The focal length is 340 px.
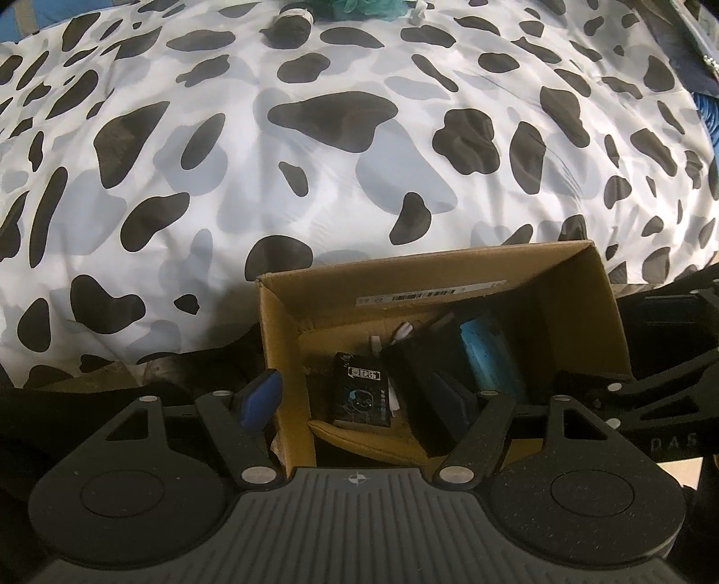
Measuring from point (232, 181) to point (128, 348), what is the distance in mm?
182

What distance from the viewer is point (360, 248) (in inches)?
9.59

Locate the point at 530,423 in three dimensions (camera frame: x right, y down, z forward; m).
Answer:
(0.050, 0.036, 0.083)

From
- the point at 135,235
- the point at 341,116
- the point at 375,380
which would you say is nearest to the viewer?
the point at 135,235

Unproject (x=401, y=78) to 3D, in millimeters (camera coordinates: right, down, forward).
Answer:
(43, -217, 274)

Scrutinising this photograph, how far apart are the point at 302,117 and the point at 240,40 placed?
0.173 m

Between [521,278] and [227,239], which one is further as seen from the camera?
[521,278]

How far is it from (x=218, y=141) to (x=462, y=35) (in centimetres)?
33.8

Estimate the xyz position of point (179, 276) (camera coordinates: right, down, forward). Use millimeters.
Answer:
(-135, -17, 228)

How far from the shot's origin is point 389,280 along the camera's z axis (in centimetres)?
22.4

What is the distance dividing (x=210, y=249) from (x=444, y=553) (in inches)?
8.99

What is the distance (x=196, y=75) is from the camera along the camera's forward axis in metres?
0.251

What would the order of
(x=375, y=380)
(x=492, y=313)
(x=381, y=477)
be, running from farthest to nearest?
1. (x=492, y=313)
2. (x=375, y=380)
3. (x=381, y=477)

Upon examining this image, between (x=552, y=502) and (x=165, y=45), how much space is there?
0.481m

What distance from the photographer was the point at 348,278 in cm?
21.0

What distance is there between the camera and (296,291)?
21.8cm

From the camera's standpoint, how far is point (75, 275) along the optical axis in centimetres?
20.0

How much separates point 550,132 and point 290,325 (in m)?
0.318

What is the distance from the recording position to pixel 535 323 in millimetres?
302

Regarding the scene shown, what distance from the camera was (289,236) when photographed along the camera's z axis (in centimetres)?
23.1

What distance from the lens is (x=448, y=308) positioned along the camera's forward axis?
13.53 inches

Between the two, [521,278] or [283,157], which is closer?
[283,157]

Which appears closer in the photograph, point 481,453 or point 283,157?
point 481,453
